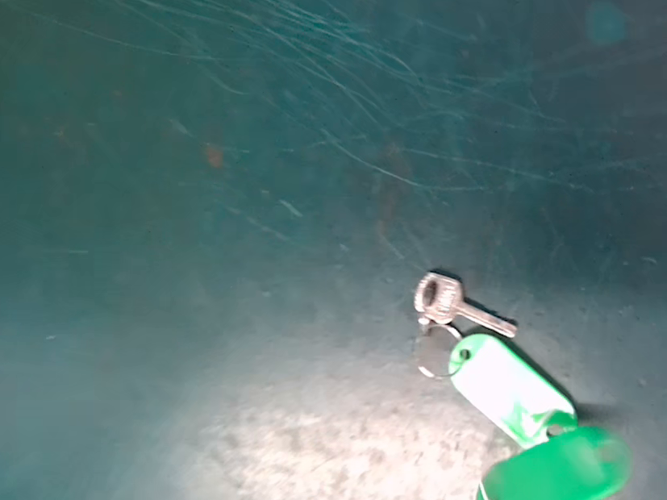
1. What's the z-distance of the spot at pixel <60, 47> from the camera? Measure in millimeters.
239
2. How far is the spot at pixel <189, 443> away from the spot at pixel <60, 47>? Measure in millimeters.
148
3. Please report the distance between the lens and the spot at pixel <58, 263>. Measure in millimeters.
244
